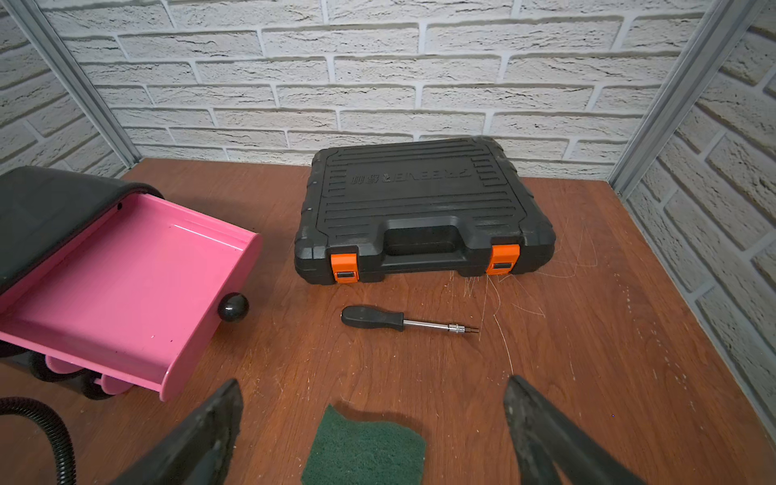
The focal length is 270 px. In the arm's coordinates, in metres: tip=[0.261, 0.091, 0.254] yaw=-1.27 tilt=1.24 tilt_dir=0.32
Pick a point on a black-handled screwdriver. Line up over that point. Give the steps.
Black-handled screwdriver: at (403, 322)
Going straight down, the gripper lands at: (389, 480)
Offset right in the picture ~ 0.024 m
Offset up in the picture ~ 0.153 m
Picture right, in the arm's axes = (cos(yaw), sin(yaw)) = (cos(-1.27), sin(-1.27)) = (0.296, -0.955)
Picture up, in the arm's axes = (-sin(yaw), cos(yaw)) = (0.955, 0.296)
Move = offset right * picture right + offset up * picture up = 0.024 * (0.296, -0.955) + 0.153 * (0.955, 0.296) = (0.153, 0.022) m
Goal = tip + move = (0.261, 0.091) + (0.153, 0.022) = (0.414, 0.113) m
Length of the move = sqrt(0.153**2 + 0.022**2) = 0.155 m
Lined up before the move (within 0.02 m)? 0.155 >= 0.02, so no
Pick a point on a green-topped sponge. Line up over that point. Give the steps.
Green-topped sponge: at (364, 449)
Going straight down, the gripper lands at: (389, 480)
Offset right in the picture ~ -0.023 m
Offset up in the picture ~ 0.021 m
Picture right, in the arm's axes = (cos(yaw), sin(yaw)) = (cos(-1.27), sin(-1.27)) = (0.296, -0.955)
Picture up, in the arm's axes = (-sin(yaw), cos(yaw)) = (0.955, 0.296)
Move = offset right * picture right + offset up * picture up = -0.023 * (0.296, -0.955) + 0.021 * (0.955, 0.296) = (0.013, 0.028) m
Goal = tip + move = (0.261, 0.091) + (0.013, 0.028) = (0.274, 0.119) m
Length of the move = sqrt(0.013**2 + 0.028**2) = 0.031 m
Lined up before the move (within 0.02 m)? 0.031 >= 0.02, so no
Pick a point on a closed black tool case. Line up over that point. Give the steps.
Closed black tool case: at (420, 210)
Going straight down, the gripper lands at: (389, 480)
Offset right in the picture ~ 0.059 m
Offset up in the picture ~ 0.287 m
Picture right, in the arm's axes = (cos(yaw), sin(yaw)) = (cos(-1.27), sin(-1.27)) = (0.296, -0.955)
Picture up, in the arm's axes = (-sin(yaw), cos(yaw)) = (0.955, 0.296)
Move = offset right * picture right + offset up * picture up = 0.059 * (0.296, -0.955) + 0.287 * (0.955, 0.296) = (0.292, 0.029) m
Goal = tip + move = (0.261, 0.091) + (0.292, 0.029) = (0.553, 0.120) m
Length of the move = sqrt(0.292**2 + 0.029**2) = 0.293 m
Lined up before the move (within 0.02 m)? 0.293 >= 0.02, so no
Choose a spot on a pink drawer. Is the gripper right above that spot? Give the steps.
Pink drawer: at (126, 285)
Going straight down, the gripper lands at: (389, 480)
Offset right in the picture ~ -0.275 m
Offset up in the picture ~ 0.139 m
Picture right, in the arm's axes = (cos(yaw), sin(yaw)) = (cos(-1.27), sin(-1.27)) = (0.296, -0.955)
Picture up, in the arm's axes = (-sin(yaw), cos(yaw)) = (0.955, 0.296)
Move = offset right * picture right + offset up * picture up = -0.275 * (0.296, -0.955) + 0.139 * (0.955, 0.296) = (0.051, 0.304) m
Goal = tip + move = (0.261, 0.091) + (0.051, 0.304) = (0.312, 0.395) m
Length of the move = sqrt(0.051**2 + 0.304**2) = 0.308 m
Lined up (within 0.02 m)? 0.308 >= 0.02, so no
